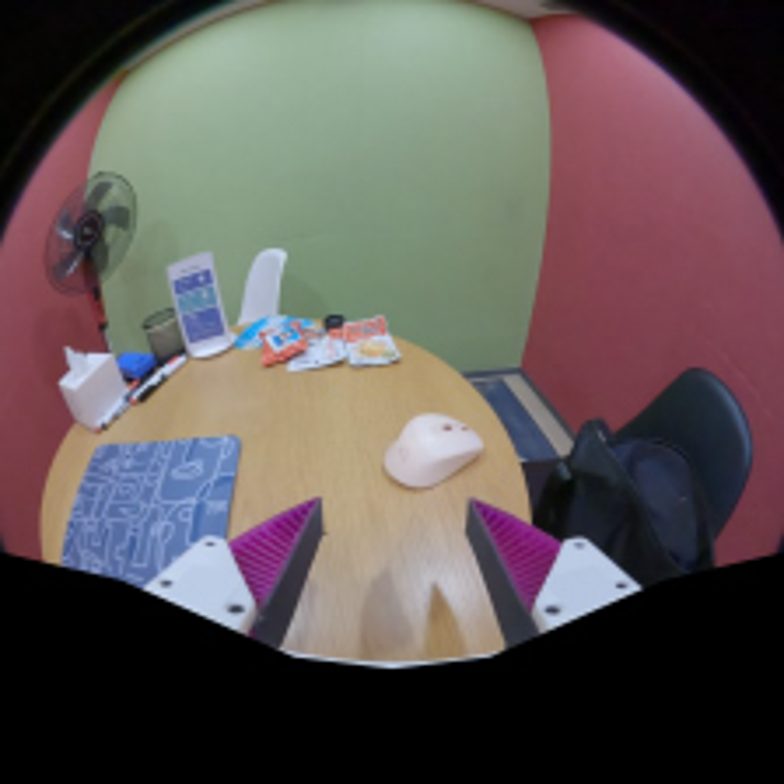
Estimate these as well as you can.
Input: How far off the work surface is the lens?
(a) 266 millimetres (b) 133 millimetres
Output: a
